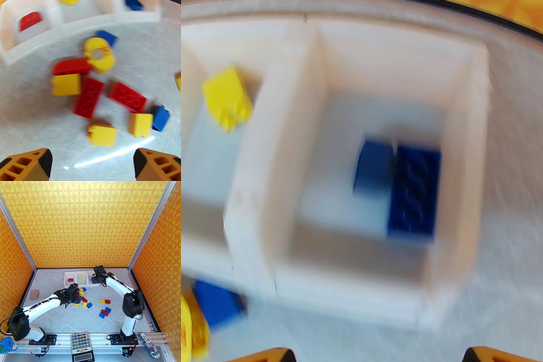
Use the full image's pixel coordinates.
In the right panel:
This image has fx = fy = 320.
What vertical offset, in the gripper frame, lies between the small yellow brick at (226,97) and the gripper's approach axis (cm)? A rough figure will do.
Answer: up by 6
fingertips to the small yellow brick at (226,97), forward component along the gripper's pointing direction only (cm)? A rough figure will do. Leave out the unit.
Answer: 17
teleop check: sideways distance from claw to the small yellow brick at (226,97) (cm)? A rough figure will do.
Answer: left by 12
